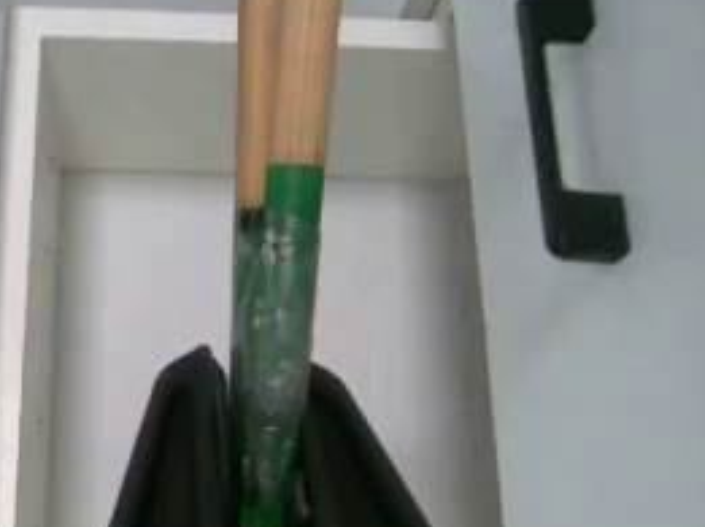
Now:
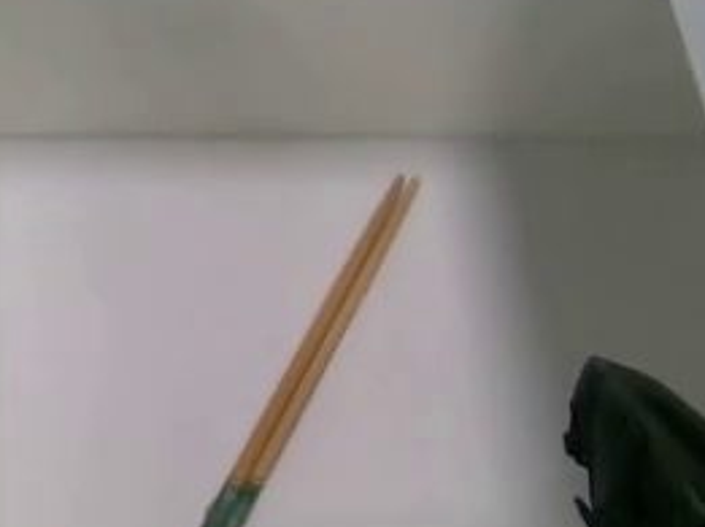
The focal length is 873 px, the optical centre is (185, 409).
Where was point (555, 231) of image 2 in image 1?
[471, 244]
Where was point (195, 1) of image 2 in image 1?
[231, 102]
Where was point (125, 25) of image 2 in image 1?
[188, 113]
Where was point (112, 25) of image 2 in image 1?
[180, 113]
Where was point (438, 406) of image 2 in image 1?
[378, 357]
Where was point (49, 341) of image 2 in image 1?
[134, 305]
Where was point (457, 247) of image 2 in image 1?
[403, 253]
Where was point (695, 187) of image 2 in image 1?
hidden
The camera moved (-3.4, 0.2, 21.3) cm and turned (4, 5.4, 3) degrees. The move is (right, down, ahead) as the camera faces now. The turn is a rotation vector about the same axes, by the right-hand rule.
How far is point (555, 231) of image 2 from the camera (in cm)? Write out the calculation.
In image 1: (471, 244)
Lens distortion: small
Corrected for the turn = (471, 244) rotated by (-4, -5.4, -3) degrees = (373, 298)
Shift in x = 373 - 555 = -182 px
Pixels from centre = 373 - 185 = 188 px
Depth = (focal length * move right - pixels from centre * move ahead) / shift = (873 * (-3.4) - 188 * 21.3) / (-182) = (-2968.2 - 4004.4) / (-182) = -6972.6 / (-182) = 38.3 cm
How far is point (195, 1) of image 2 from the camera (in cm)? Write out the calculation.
In image 1: (231, 102)
Lens distortion: small
Corrected for the turn = (231, 102) rotated by (-4, -5.4, -3) degrees = (134, 169)
Shift in y = 169 - 1 = 168 px
Pixels from centre = 169 - 409 = -240 px
Depth = (focal length * move down - pixels from centre * move ahead) / shift = (873 * 0.2 - (-240) * 21.3) / 168 = (174.6 - (-5112)) / 168 = 5286.6 / 168 = 31.5 cm
